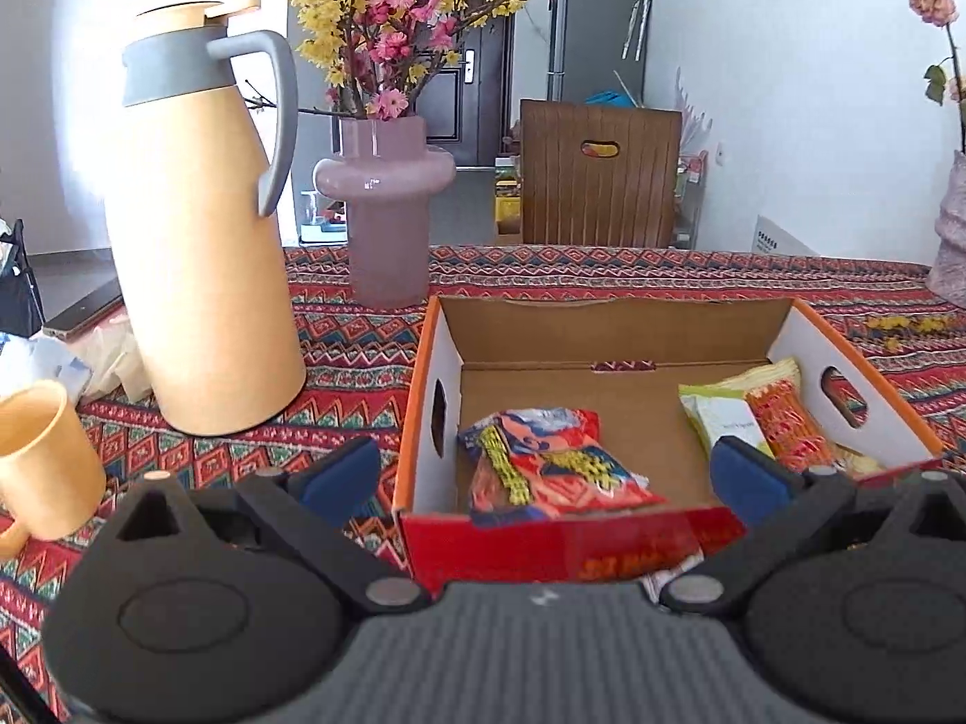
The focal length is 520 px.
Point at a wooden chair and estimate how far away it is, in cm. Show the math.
Pixel: (600, 171)
Edges: (518, 168), (676, 172)
Span in pixels = sqrt((676 - 518)^2 + (172 - 168)^2) = 158 px
True span ≈ 39.2 cm
Depth = focal length * true span / span in pixels = 520 * 39.2 / 158 = 129.0 cm
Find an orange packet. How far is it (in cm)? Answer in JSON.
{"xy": [790, 427], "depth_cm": 35.1}
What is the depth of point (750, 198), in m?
1.705
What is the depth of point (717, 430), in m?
0.346
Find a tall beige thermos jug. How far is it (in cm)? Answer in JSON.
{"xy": [201, 240], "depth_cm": 28.3}
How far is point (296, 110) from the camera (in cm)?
28.6
